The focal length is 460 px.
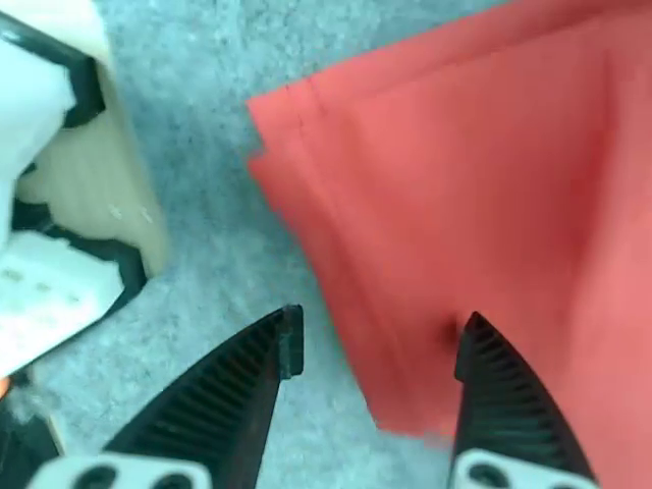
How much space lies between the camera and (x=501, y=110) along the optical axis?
0.12m

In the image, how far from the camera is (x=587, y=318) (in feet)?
0.47

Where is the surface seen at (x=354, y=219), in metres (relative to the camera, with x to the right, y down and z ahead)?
(0.005, -0.007, 0.133)

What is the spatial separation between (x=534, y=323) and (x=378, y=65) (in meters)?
0.09

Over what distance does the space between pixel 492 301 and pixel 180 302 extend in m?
0.10

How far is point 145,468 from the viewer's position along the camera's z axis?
0.235 ft

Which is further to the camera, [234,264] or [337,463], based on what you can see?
[337,463]

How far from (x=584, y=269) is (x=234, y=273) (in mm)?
106

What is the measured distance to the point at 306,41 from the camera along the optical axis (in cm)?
11.5

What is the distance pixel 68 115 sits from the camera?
12.1cm

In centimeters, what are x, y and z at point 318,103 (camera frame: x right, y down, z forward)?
(-0.5, -3.8, 12.2)

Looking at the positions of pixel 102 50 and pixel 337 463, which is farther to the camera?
pixel 337 463

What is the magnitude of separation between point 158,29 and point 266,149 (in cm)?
3.8

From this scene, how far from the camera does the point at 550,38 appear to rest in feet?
0.38

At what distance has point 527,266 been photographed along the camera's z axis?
0.457 ft

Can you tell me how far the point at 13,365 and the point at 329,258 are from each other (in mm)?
101

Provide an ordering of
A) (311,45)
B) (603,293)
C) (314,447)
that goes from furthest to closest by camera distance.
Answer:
(314,447) > (603,293) > (311,45)

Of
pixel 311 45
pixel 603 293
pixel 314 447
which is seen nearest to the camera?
pixel 311 45

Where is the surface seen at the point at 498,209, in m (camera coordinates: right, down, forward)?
(0.047, -0.010, 0.133)

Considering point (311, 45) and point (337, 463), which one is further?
point (337, 463)

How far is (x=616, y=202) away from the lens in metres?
0.13

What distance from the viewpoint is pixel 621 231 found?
13.2 cm

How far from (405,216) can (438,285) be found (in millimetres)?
25
